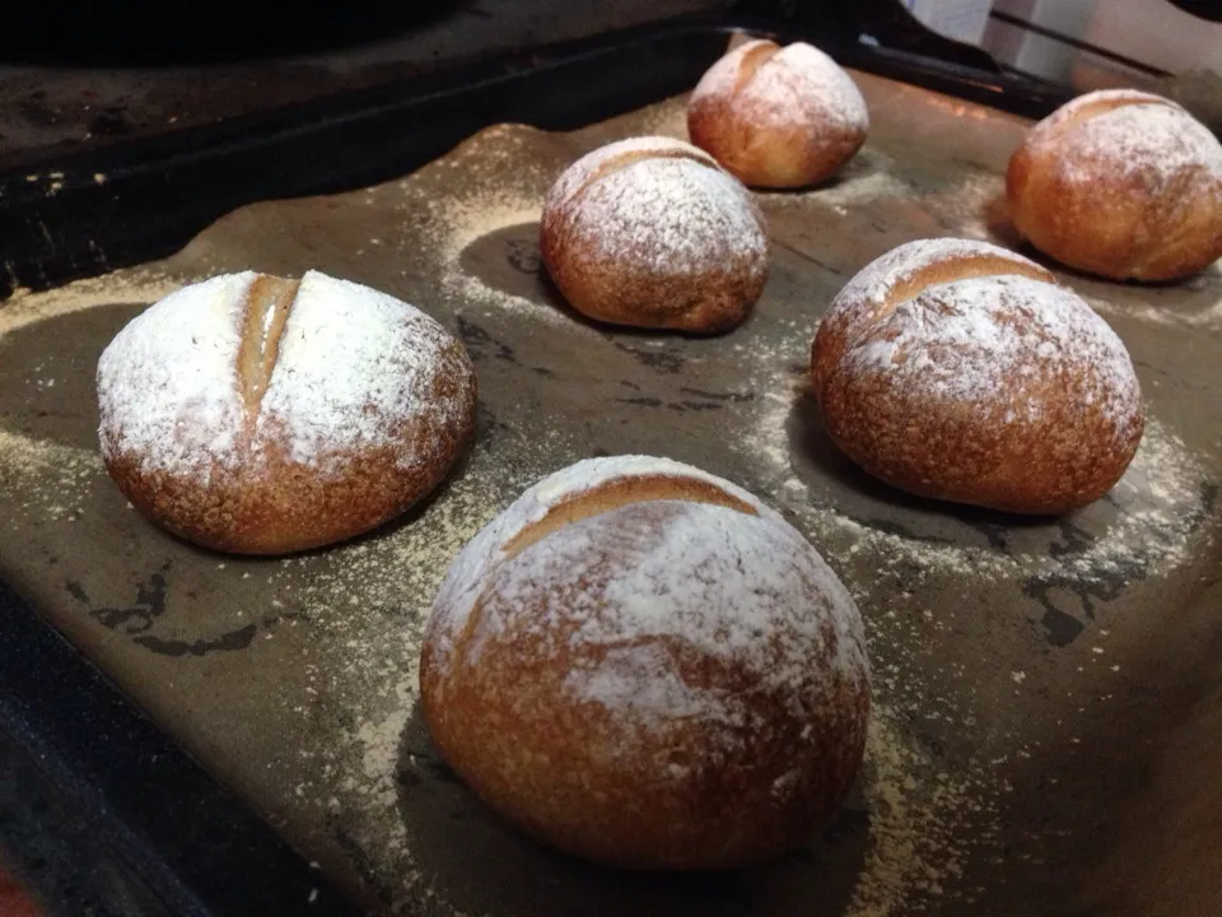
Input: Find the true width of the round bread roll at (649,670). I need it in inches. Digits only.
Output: 3.7
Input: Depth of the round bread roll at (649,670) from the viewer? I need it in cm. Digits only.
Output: 29.4
